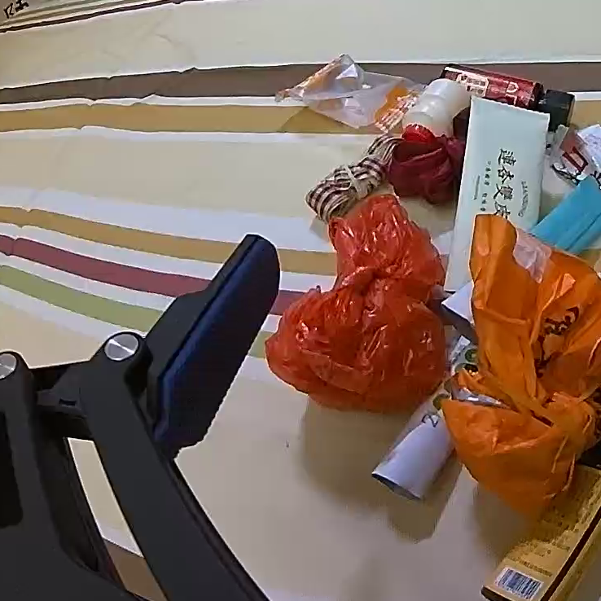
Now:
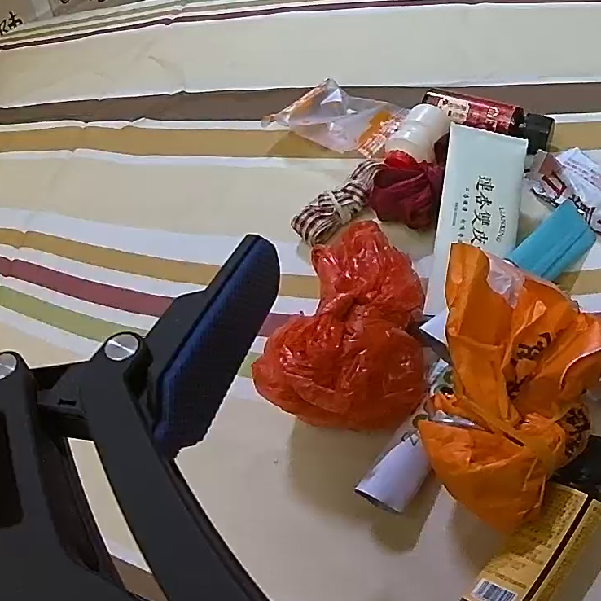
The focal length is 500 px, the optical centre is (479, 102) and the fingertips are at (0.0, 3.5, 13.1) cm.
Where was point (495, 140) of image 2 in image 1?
[516, 114]
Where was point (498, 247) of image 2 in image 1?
[521, 222]
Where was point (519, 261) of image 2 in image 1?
[543, 236]
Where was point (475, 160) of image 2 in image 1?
[496, 134]
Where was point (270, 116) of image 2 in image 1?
[284, 91]
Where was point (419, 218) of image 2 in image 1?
[439, 193]
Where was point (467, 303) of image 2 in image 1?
[494, 275]
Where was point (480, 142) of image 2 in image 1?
[502, 115]
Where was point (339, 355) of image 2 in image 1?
[359, 331]
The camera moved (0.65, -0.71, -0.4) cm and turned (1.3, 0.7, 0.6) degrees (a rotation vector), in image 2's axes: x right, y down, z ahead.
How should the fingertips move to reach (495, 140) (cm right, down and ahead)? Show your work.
In image 1: (516, 114)
Lens distortion: small
Without the rotation = (516, 114) rotated by (-1.3, -0.7, -0.6) degrees = (510, 125)
Disparity in x = 510 - 495 = 15 px
Pixels from centre = 510 - 479 = 31 px
Depth = (focal length * move right - pixels from centre * move ahead) / disparity = (500 * 0.65 - 31 * (-0.4)) / 15 = (325 - (-12.4)) / 15 = 337.4 / 15 = 22.5 cm
Right of the camera = (x - centre x) * depth / focal length = (495 - 479) * 22.5 / 500 = 0.7 cm
Down from the camera = (y - centre y) * depth / focal length = (140 - 102) * 22.5 / 500 = 1.7 cm
From the fingertips = (right, down, depth) - fingertips = (0.7, 1.7, 22.5) - (0.0, 3.5, 13.1) = (0.7, -1.8, 9.4) cm
Would closing now pinch that exact spot? no
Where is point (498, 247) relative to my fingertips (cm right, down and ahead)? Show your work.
In image 1: (521, 222)
Lens distortion: small
Without the rotation = (521, 222) rotated by (-1.3, -0.7, -0.6) degrees = (516, 234)
Disparity in x = 516 - 498 = 18 px
Pixels from centre = 516 - 479 = 37 px
Depth = (focal length * move right - pixels from centre * move ahead) / disparity = (500 * 0.65 - 37 * (-0.4)) / 18 = (325 - (-14.8)) / 18 = 339.8 / 18 = 18.9 cm
Right of the camera: about 0.8 cm
Down from the camera: about 5.7 cm
From the fingertips = (right, down, depth) - fingertips = (0.8, 5.7, 18.9) - (0.0, 3.5, 13.1) = (0.8, 2.2, 5.8) cm
Would closing now pinch that exact spot? no
